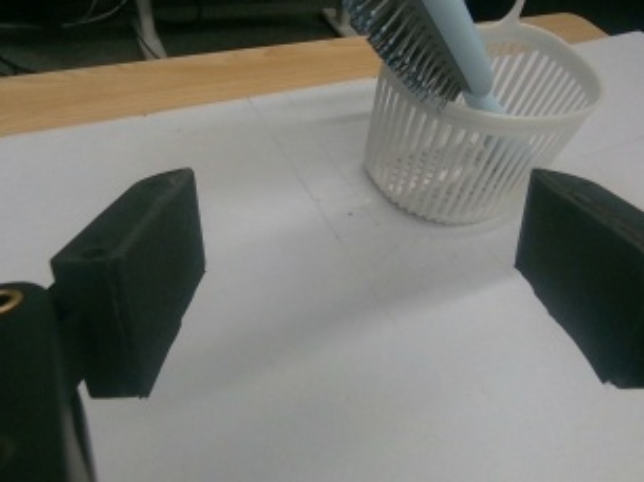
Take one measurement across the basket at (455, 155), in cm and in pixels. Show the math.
True span ≈ 15.5 cm
Opposite edges: (382, 189), (569, 47)
Span in the image = √((569 − 382)² + (189 − 47)²) = 235 px
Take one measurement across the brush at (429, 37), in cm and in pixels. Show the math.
True span ≈ 4.2 cm
Opposite edges: (382, 60), (470, 18)
Span in the image = √((470 − 382)² + (60 − 18)²) = 98 px
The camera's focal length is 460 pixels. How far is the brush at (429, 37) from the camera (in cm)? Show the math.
Depth = focal length × true span / span in the image = 460 × 4.2 / 98 = 19.7 cm
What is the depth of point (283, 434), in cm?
21.0
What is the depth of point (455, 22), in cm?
19.7
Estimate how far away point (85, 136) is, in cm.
30.9
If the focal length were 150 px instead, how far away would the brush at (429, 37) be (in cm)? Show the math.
Depth = focal length × true span / span in the image = 150 × 4.2 / 98 = 6.4 cm
